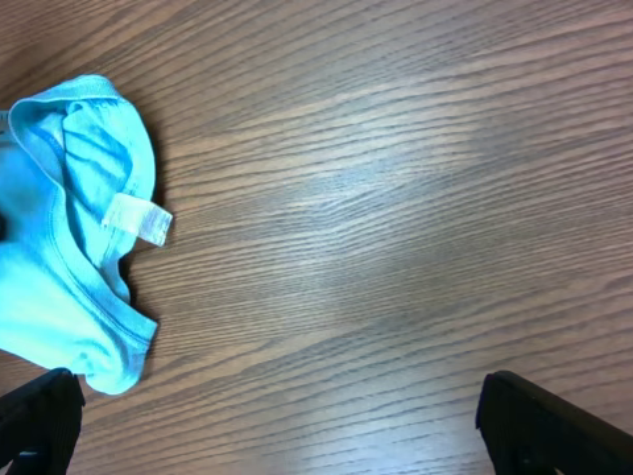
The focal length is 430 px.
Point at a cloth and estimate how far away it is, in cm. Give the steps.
Location: (29, 292)
Edges: (25, 358), (77, 77)
Span in the image = √((77 − 25)² + (358 − 77)²) = 286 px
Real span ≈ 21.1 cm
Depth = focal length × real span / span in the image = 430 × 21.1 / 286 = 31.7 cm
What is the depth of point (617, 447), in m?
0.060
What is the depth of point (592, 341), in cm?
27.6
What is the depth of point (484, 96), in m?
0.287
